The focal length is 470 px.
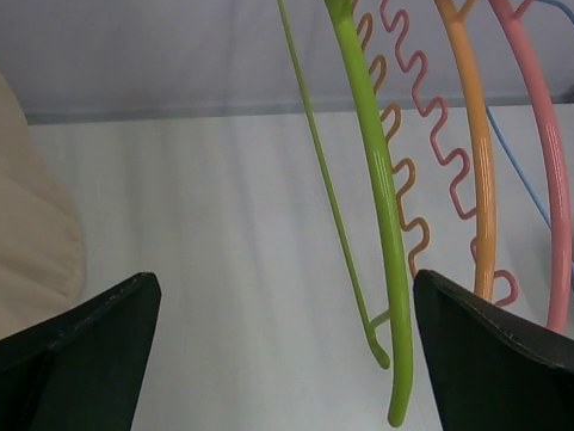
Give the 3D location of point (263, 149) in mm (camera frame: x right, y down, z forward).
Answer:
(-38, -103, 733)

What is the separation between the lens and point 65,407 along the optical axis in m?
0.088

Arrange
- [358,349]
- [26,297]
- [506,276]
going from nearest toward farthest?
[26,297] → [358,349] → [506,276]

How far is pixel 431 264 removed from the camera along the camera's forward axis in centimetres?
68.8

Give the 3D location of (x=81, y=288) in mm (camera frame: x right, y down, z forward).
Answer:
(-248, 88, 556)

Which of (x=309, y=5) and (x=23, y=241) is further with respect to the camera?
(x=309, y=5)

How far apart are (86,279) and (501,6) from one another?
526 mm

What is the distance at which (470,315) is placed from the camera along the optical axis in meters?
0.106

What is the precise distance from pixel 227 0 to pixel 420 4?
27.4cm

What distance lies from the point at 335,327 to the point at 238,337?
0.131 m

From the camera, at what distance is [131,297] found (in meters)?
0.123

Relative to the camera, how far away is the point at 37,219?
419 millimetres

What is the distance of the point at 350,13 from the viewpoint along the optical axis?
0.255 m

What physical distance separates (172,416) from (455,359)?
0.500 metres

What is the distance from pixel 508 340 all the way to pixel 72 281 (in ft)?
1.646

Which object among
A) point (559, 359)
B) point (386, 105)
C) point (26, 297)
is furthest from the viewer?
point (386, 105)

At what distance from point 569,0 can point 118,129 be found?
714mm

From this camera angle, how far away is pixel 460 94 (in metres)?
0.870

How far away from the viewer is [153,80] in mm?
688

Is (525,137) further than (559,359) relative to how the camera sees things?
Yes

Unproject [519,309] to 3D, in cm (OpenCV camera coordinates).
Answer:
(34.0, 13.8, 67.8)

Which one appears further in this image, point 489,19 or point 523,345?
point 489,19

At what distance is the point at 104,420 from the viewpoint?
106 millimetres
